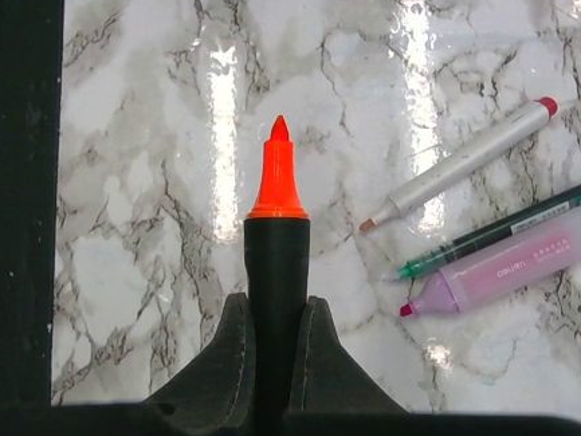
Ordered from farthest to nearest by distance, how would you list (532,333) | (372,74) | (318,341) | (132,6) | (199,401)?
(132,6)
(372,74)
(532,333)
(318,341)
(199,401)

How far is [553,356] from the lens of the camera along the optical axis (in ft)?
0.80

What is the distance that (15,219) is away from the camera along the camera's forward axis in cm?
29.3

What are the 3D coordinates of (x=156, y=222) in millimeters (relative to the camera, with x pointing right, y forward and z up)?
(-71, 281, -2)

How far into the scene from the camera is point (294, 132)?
278 millimetres

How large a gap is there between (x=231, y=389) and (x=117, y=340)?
0.691 feet

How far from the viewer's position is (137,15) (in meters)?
0.30

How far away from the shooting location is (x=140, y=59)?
0.30 metres

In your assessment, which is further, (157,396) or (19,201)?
(19,201)

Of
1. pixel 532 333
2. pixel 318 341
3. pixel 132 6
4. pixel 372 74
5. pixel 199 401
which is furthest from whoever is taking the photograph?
pixel 132 6

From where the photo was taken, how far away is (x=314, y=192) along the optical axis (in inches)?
10.71

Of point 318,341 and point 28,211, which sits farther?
point 28,211

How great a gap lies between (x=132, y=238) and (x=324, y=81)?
0.13 metres

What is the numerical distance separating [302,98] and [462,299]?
0.13m

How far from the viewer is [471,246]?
0.25 m

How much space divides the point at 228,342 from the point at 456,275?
0.535 feet

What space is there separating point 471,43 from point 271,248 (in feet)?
0.66

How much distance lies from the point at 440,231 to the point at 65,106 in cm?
21.5

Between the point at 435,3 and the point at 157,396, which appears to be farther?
the point at 435,3

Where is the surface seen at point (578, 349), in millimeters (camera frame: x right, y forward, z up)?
(138, 244, -63)

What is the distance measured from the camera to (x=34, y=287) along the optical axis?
0.938 feet

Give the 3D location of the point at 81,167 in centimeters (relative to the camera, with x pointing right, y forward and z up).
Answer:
(-11.4, 29.2, 2.8)

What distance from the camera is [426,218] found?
26.2cm
